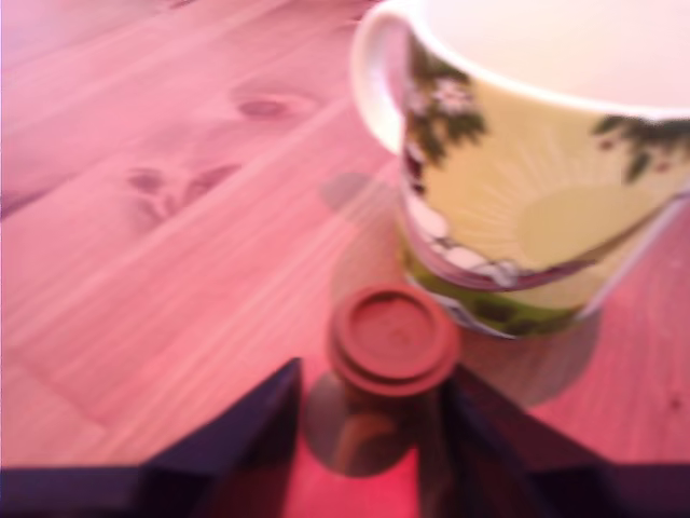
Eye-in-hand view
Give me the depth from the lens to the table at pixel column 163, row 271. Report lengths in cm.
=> 16.1 cm
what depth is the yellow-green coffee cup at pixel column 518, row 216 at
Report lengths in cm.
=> 11.0 cm
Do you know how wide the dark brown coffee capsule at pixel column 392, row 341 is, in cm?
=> 3.1 cm
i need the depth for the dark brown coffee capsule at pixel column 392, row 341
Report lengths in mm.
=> 115 mm
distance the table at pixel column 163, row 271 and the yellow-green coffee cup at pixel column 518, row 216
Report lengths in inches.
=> 4.4 in
